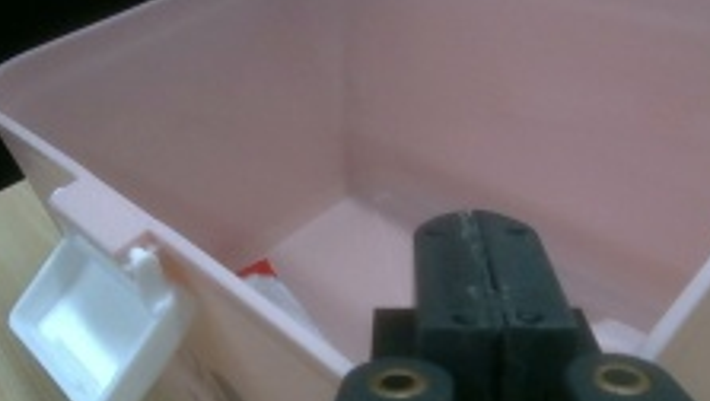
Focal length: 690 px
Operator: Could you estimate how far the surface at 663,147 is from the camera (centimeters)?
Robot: about 22 cm
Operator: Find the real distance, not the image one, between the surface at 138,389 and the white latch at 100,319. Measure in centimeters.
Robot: about 2 cm
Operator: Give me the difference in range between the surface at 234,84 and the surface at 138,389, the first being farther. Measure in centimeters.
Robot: about 14 cm
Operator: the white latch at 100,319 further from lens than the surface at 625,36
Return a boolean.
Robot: false
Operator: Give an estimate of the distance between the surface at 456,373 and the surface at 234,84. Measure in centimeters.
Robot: about 22 cm
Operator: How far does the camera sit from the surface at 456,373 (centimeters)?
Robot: about 8 cm
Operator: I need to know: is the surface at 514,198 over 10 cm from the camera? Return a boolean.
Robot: true
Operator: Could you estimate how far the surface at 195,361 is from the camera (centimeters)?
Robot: about 19 cm
